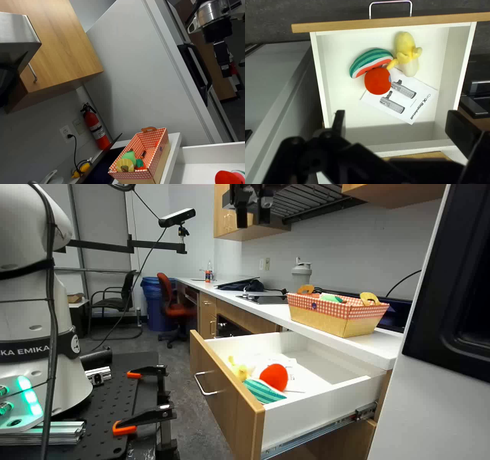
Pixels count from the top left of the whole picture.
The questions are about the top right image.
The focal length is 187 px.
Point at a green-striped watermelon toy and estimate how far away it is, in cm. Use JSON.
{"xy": [370, 61], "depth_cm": 51.2}
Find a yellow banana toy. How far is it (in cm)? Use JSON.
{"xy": [406, 53], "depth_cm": 51.0}
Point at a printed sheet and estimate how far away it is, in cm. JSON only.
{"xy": [401, 95], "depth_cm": 62.5}
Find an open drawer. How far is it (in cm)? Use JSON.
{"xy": [337, 102], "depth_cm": 62.5}
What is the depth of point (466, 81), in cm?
77.1
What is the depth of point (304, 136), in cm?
72.4
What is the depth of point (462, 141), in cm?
13.5
